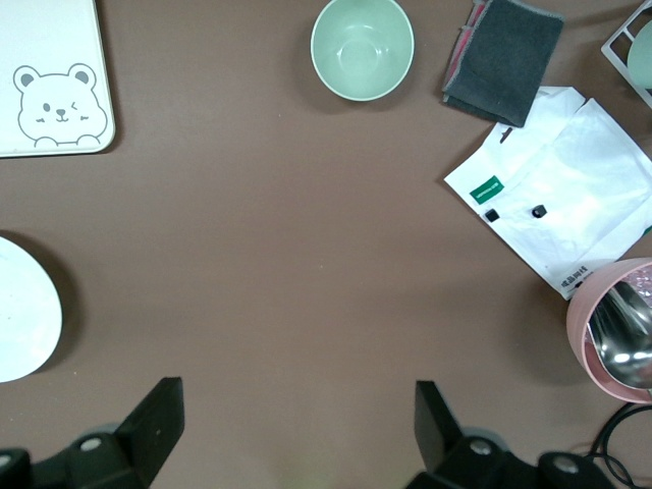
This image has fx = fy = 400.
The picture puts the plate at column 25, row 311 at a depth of 57 centimetres.
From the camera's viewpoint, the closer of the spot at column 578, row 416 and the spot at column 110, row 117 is the spot at column 110, row 117.
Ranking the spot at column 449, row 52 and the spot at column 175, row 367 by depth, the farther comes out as the spot at column 175, row 367.
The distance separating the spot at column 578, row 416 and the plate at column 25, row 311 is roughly 86 centimetres.
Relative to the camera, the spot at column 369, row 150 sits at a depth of 53 centimetres.
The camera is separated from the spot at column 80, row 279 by 57 centimetres.
